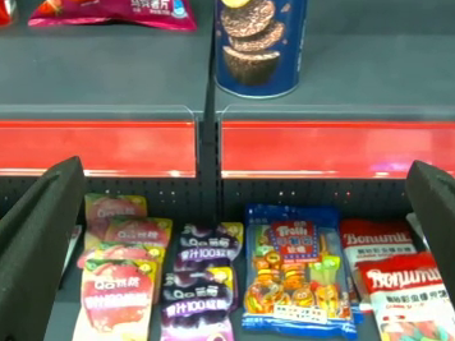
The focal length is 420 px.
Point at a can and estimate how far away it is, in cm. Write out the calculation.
Position in the image: (261, 0)
Edges: (215, 24), (304, 27)
Apparent size = √((304 − 215)² + (27 − 24)²) = 89 px
True size ≈ 6.2 cm
Distance from the camera = focal length × true size ÷ apparent size = 420 × 6.2 ÷ 89 = 29.3 cm
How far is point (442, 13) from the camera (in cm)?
44.5
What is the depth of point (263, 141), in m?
0.296
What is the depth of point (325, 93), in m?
0.321
